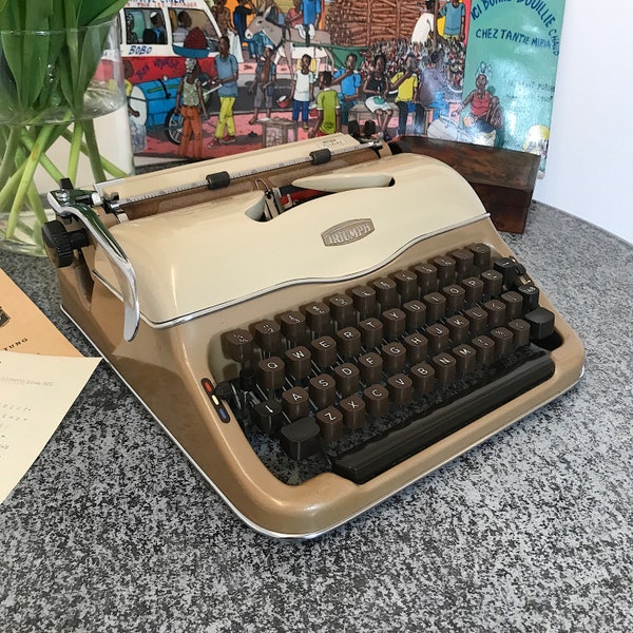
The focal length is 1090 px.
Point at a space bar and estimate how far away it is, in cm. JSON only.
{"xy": [439, 422], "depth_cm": 72.8}
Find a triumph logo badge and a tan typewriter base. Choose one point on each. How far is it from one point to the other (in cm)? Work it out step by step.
Triumph logo badge: pixel (347, 232), depth ~ 80.8 cm
Tan typewriter base: pixel (228, 445), depth ~ 69.0 cm
Offset in the image plane ~ 16.4 cm
Depth offset = 80.8 - 69.0 = 11.8 cm
Straight-line distance = sqrt(offset in the image plane**2 + depth offset**2) = sqrt(16.4**2 + 11.8**2) = 20.2 cm
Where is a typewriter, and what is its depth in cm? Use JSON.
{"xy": [309, 320], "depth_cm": 75.8}
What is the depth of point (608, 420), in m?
0.782
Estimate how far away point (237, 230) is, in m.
0.769
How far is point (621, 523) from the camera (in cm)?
70.0
